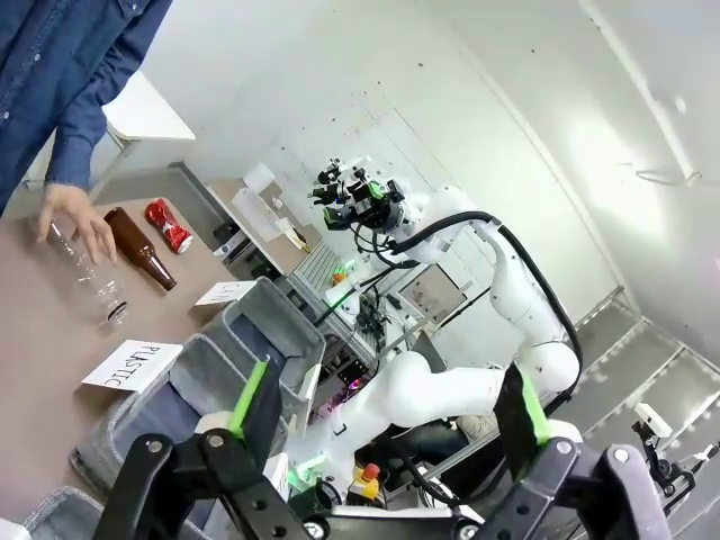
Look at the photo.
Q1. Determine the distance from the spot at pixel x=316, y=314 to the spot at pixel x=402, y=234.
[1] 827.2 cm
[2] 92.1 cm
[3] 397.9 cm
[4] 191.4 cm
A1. [2]

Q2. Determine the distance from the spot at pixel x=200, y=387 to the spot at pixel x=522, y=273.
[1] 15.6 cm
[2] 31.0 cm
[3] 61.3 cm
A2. [3]

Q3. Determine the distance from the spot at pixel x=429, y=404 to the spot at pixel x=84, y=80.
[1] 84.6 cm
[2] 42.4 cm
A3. [1]

